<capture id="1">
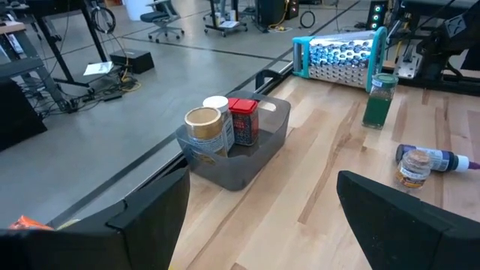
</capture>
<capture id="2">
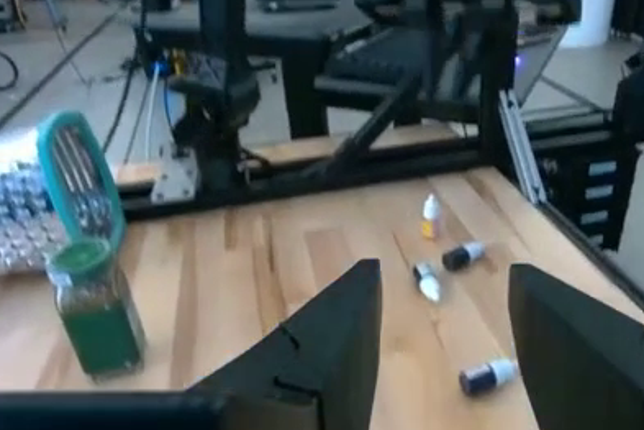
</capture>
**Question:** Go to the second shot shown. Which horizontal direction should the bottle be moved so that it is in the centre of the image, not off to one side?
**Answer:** Right.

